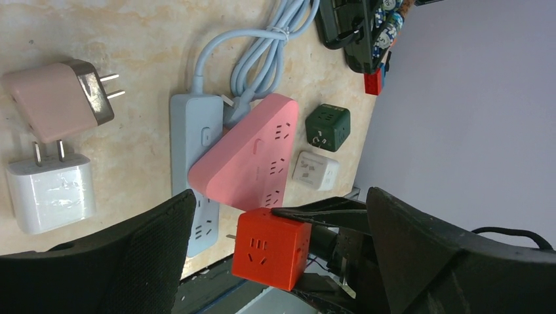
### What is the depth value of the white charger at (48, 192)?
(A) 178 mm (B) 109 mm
A

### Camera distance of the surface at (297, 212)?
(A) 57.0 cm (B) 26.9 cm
B

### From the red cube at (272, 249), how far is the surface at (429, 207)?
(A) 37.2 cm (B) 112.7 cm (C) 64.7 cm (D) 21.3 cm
C

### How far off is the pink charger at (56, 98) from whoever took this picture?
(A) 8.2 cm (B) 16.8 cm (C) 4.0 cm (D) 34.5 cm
B

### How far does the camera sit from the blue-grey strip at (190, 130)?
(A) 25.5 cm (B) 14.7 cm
A

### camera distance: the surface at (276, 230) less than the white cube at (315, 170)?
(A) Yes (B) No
A

